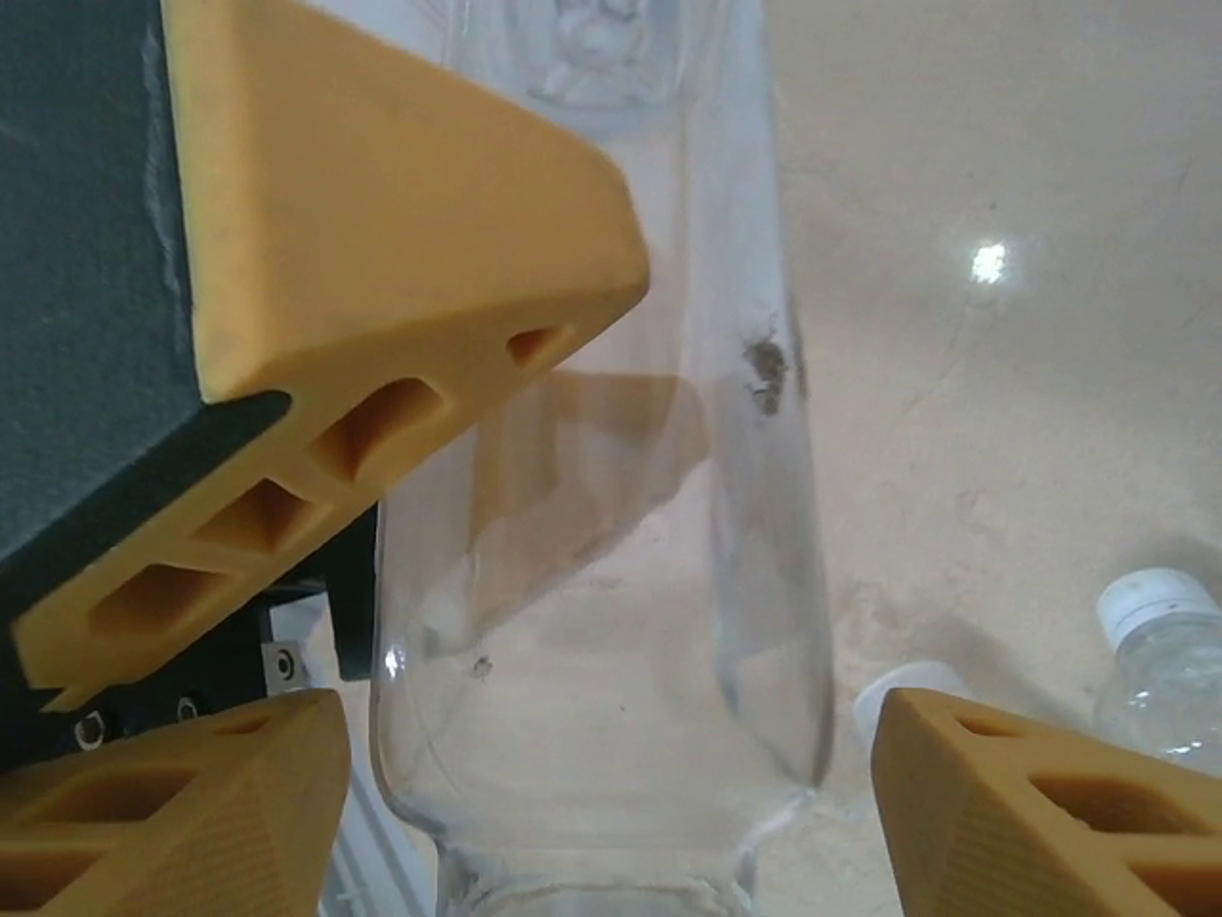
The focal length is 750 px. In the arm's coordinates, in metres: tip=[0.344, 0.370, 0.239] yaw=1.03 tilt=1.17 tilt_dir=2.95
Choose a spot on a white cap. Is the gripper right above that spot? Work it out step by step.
White cap: at (1138, 597)
Spot straight below the gripper: (612, 725)
Offset right in the picture ≈ 0.049 m
Offset up in the picture ≈ 0.066 m
Picture right, in the arm's axes = (cos(yaw), sin(yaw)) = (cos(1.03), sin(1.03)) = (0.515, 0.857)
Picture up, in the arm's axes = (-sin(yaw), cos(yaw)) = (-0.857, 0.515)
Move = offset right * picture right + offset up * picture up = 0.049 * (0.515, 0.857) + 0.066 * (-0.857, 0.515) = (-0.031, 0.076) m
New position = tip + move = (0.344, 0.370) + (-0.031, 0.076) = (0.313, 0.446) m
Length of the move = sqrt((-0.031)^2 + 0.076^2) = 0.082 m
Lined up (within 0.02 m)? 0.082 >= 0.02, so no
